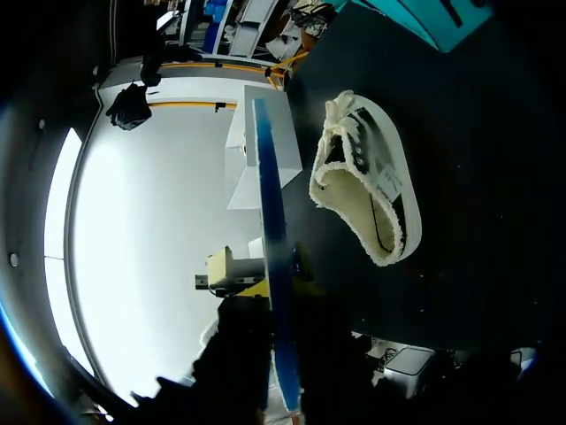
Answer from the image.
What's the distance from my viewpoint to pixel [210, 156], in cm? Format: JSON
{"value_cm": 162.8}
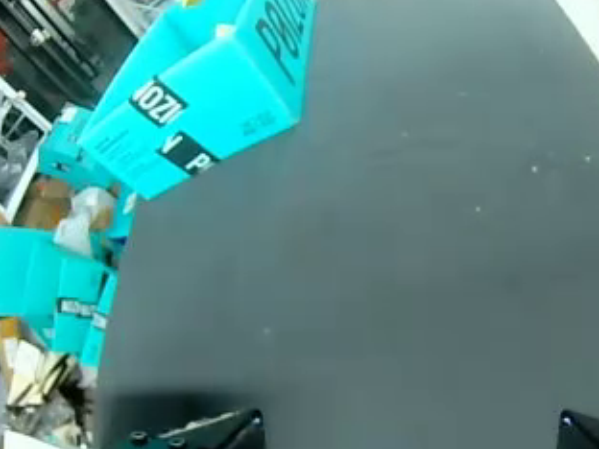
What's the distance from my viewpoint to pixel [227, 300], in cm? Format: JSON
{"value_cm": 41.9}
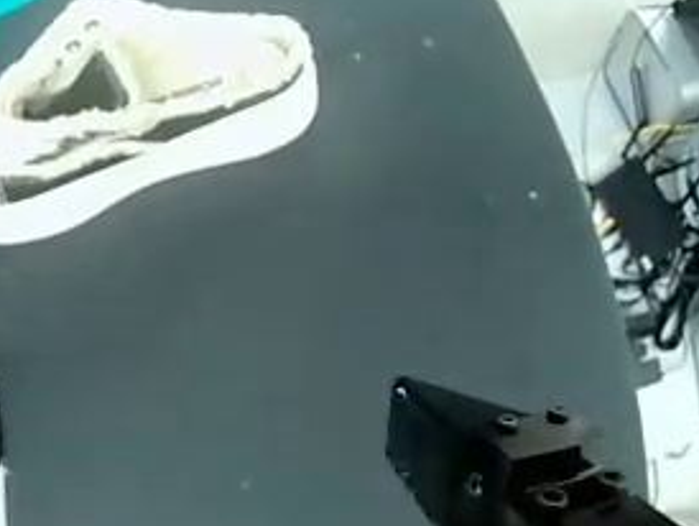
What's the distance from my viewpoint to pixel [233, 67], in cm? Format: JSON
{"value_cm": 31.7}
